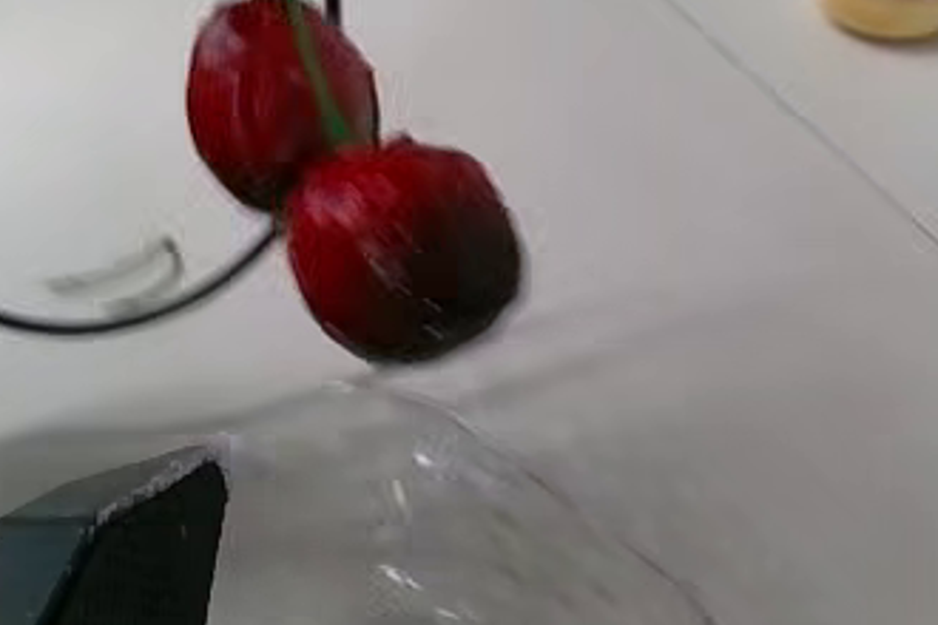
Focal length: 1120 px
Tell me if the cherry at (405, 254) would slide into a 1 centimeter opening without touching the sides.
No
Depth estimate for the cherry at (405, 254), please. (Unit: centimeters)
12.7
